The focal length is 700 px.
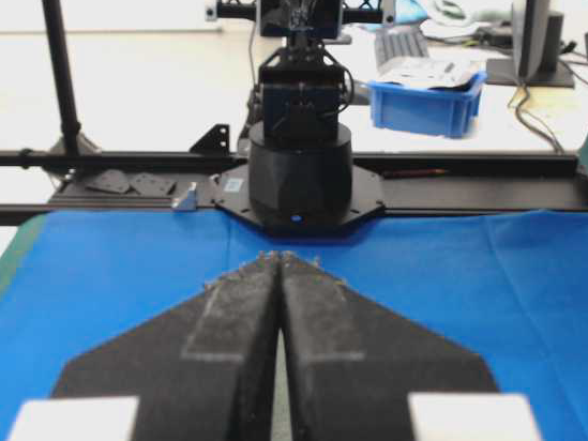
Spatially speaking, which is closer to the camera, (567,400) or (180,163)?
(567,400)

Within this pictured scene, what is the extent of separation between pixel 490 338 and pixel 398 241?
0.17 meters

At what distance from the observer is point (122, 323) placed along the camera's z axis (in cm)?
57.7

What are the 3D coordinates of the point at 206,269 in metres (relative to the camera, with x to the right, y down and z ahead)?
(-0.083, 0.046, 0.659)

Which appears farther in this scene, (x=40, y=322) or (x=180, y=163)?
(x=180, y=163)

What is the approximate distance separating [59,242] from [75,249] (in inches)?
0.91

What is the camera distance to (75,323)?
57.3 cm

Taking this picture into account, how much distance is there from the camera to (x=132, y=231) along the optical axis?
0.71m

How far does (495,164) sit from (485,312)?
328 mm

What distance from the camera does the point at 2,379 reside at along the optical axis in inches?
20.05

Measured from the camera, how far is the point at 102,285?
2.047ft

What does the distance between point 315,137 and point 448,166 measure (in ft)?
0.81

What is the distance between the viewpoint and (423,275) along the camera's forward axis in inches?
26.08

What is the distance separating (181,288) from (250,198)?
17.6 cm

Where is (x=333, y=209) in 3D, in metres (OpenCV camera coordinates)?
(0.042, -0.012, 0.745)

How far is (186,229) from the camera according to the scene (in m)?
0.72

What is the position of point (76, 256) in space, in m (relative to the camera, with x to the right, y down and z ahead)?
(-0.208, 0.034, 0.664)

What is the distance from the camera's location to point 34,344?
0.55 meters

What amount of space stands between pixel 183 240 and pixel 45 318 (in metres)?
0.17

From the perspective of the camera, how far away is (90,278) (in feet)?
2.07
